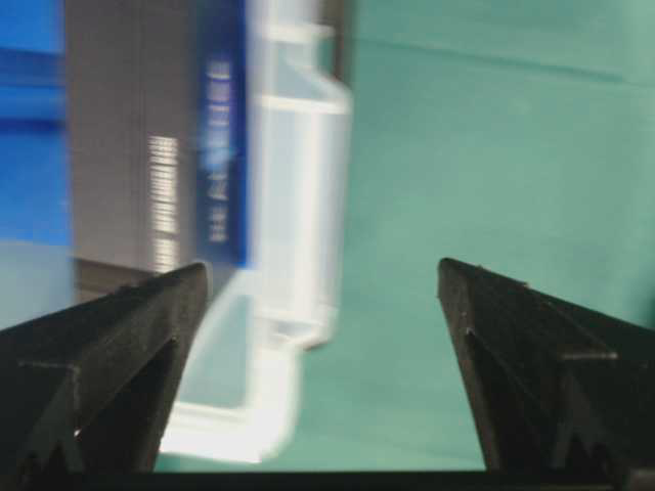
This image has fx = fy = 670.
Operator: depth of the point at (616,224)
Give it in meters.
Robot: 0.364
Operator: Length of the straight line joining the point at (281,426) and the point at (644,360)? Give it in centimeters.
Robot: 17.2
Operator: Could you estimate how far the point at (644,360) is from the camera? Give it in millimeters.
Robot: 92
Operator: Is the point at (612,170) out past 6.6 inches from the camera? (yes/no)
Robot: yes
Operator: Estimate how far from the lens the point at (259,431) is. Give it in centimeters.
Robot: 24.4
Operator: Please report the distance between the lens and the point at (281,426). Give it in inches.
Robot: 9.7
